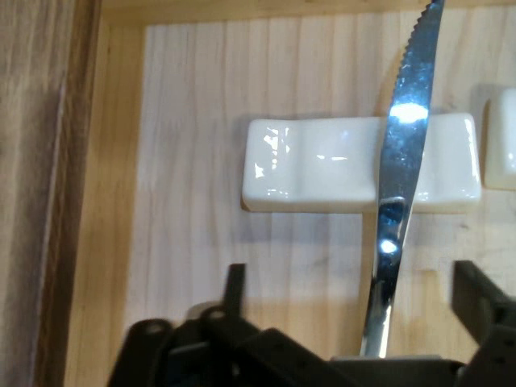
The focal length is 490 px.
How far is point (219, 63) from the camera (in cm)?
26.4
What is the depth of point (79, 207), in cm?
15.7
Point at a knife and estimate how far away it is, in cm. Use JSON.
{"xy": [401, 153], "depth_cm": 21.9}
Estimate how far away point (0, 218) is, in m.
0.146
